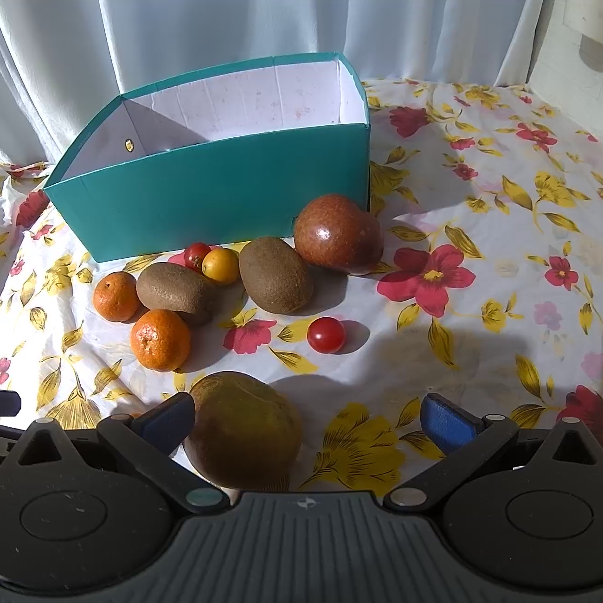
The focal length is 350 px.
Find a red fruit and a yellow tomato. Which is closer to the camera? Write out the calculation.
Red fruit: at (326, 333), depth ≈ 23.3 cm
Yellow tomato: at (221, 266), depth ≈ 26.5 cm
Depths: 23.3 < 26.5
Answer: red fruit
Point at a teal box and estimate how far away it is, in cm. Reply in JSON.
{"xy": [221, 153], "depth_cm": 22.3}
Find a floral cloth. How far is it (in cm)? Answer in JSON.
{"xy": [516, 291], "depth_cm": 25.6}
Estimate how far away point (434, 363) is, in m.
0.232
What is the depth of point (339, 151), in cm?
22.9
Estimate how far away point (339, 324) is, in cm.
23.6
